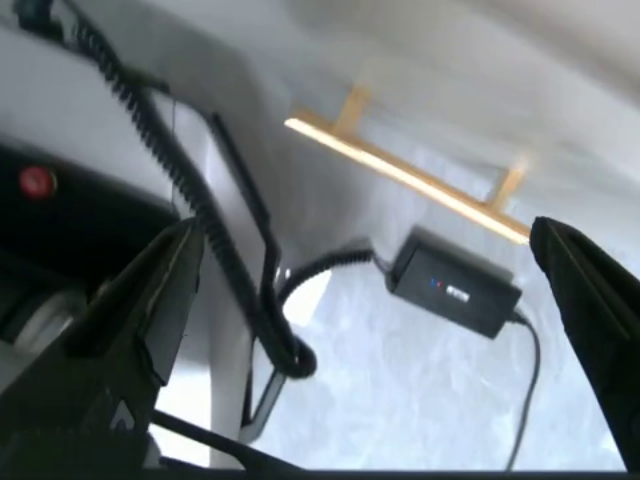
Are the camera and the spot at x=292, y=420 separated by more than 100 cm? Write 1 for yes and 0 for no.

0

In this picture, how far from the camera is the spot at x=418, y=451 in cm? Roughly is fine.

The spot at x=418, y=451 sits about 85 cm away.

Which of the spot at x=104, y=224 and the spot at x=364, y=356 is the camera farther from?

The spot at x=364, y=356, I'd say.

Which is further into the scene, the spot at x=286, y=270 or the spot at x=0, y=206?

Probably the spot at x=286, y=270.

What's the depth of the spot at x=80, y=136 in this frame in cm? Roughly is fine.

About 42 cm from the camera.

